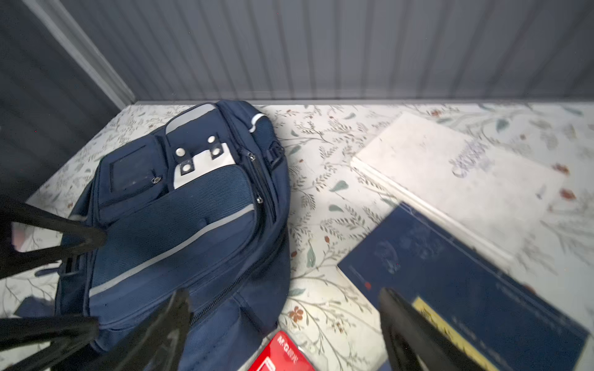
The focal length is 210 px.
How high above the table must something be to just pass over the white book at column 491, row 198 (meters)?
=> 0.018 metres.
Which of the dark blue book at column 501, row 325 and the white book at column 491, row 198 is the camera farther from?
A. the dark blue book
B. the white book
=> B
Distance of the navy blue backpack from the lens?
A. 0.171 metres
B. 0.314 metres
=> B
